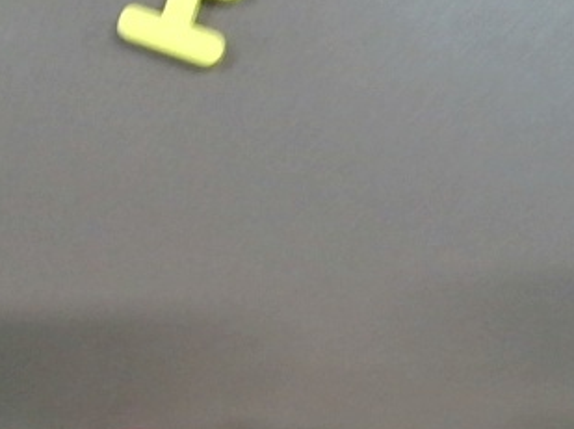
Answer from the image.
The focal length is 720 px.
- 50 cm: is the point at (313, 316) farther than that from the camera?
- no
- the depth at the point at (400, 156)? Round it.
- Looks like 22 cm.
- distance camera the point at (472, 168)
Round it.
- Estimated at 22 cm.
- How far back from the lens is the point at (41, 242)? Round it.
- Looks like 22 cm.
